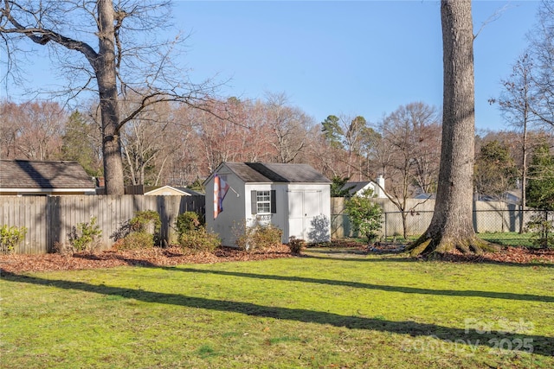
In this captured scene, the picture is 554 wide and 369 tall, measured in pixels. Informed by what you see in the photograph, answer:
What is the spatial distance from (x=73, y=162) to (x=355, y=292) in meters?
17.9

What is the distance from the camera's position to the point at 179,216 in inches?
712

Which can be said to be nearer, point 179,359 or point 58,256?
point 179,359

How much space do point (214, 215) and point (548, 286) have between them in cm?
1090

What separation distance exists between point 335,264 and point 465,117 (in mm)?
5827

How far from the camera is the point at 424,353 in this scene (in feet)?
16.5

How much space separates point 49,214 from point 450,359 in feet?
48.0

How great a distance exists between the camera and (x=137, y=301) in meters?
8.12

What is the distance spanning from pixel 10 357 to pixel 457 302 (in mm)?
6202

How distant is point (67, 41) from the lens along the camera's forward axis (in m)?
18.3

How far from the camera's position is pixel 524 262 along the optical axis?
41.1 ft

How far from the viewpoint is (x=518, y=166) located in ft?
123

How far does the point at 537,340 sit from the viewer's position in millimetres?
5363

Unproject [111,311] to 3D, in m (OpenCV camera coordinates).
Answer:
(-2.49, 1.91, 7.27)

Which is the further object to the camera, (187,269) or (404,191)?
(404,191)

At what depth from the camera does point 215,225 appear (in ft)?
61.6

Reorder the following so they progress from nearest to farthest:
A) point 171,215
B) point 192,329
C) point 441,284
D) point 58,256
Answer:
point 192,329, point 441,284, point 58,256, point 171,215

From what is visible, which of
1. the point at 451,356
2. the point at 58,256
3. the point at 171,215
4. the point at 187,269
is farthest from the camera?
the point at 171,215

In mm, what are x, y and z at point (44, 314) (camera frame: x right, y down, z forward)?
(-3423, 1912, 7125)

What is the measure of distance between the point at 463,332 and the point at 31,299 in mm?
6908

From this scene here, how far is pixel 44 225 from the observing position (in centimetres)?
1602

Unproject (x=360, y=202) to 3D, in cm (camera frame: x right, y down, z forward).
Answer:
(312, 68, 1805)

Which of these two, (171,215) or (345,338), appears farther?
(171,215)
